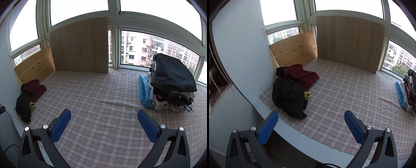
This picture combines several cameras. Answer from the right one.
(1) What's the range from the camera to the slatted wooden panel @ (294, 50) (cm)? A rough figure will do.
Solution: around 55cm
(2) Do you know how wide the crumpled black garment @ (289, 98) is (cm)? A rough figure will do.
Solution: around 14cm
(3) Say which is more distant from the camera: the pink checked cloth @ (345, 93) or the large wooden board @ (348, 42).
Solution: the large wooden board
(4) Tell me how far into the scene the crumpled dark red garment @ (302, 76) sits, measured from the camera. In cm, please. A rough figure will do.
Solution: around 49cm
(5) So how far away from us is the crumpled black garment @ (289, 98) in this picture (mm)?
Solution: around 341mm
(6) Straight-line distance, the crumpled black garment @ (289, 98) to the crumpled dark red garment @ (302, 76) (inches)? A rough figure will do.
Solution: around 7in
